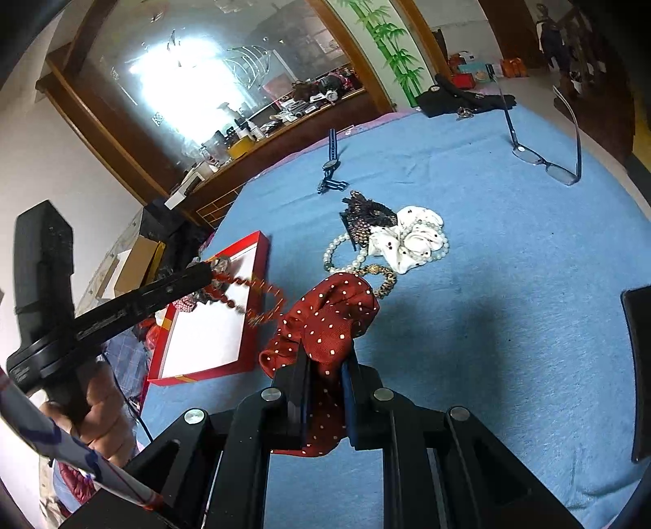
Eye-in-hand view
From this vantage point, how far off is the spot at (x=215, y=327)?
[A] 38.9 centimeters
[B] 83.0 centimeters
[A] 38.9 centimeters
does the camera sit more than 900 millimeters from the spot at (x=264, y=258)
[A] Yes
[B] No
[B] No
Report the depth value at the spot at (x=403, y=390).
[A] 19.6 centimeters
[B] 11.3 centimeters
[A] 19.6 centimeters
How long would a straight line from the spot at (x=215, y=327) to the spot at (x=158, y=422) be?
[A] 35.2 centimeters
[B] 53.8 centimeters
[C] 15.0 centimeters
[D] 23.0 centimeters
[D] 23.0 centimeters
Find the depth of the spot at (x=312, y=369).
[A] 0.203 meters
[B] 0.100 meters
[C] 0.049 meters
[B] 0.100 meters
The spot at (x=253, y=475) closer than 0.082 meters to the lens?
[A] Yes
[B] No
[A] Yes
